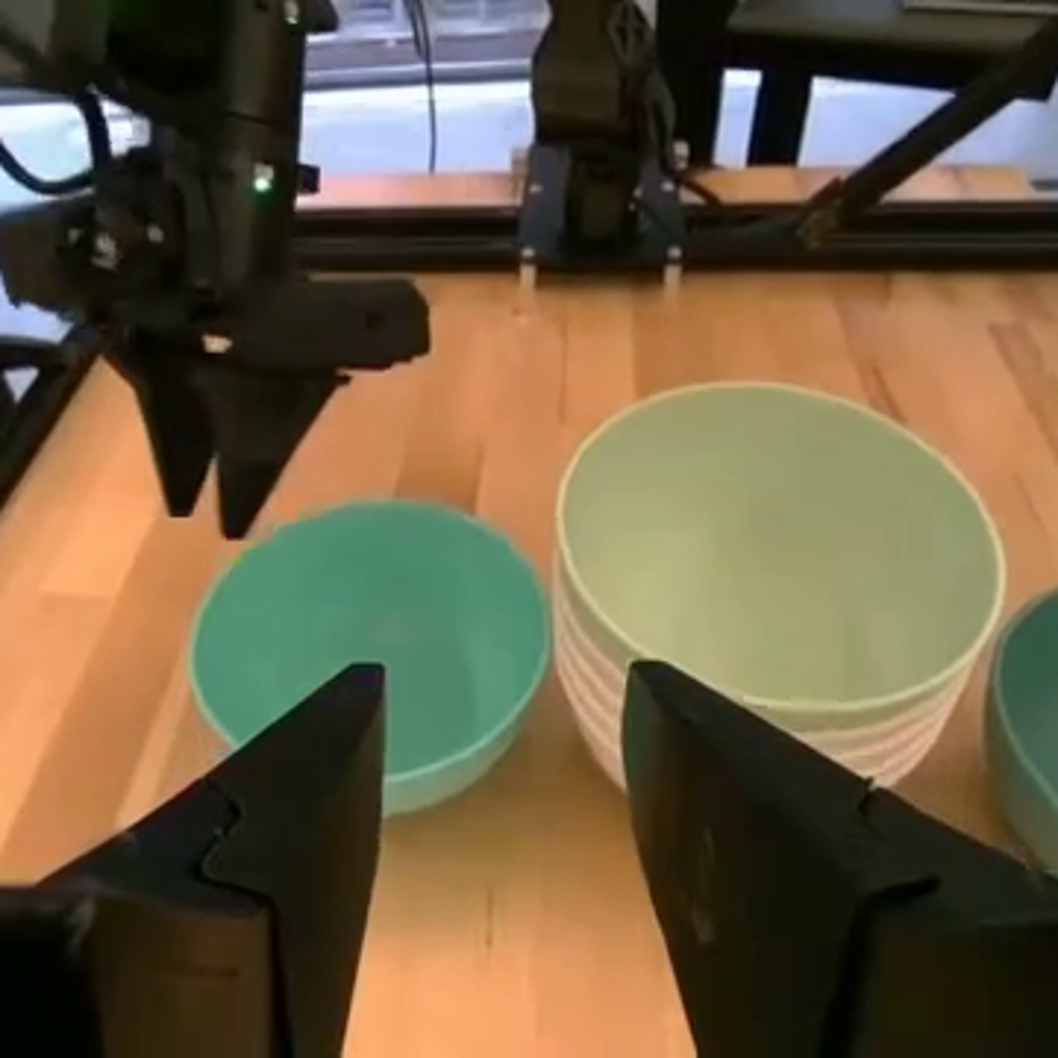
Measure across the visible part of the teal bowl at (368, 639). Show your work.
True size ~ 14.1 cm
Opposite edges: (218, 576), (527, 707)
Size in pixels = sqrt((527 - 218)**2 + (707 - 576)**2) = 336 px
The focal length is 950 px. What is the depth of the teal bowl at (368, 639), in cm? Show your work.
Distance from the camera = focal length * true size / size in pixels = 950 * 14.1 / 336 = 39.9 cm
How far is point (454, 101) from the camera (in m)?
3.06
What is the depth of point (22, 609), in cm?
52.6
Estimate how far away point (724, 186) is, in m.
0.80
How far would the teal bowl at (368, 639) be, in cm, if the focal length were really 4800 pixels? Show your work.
Distance from the camera = focal length * true size / size in pixels = 4800 * 14.1 / 336 = 201.4 cm
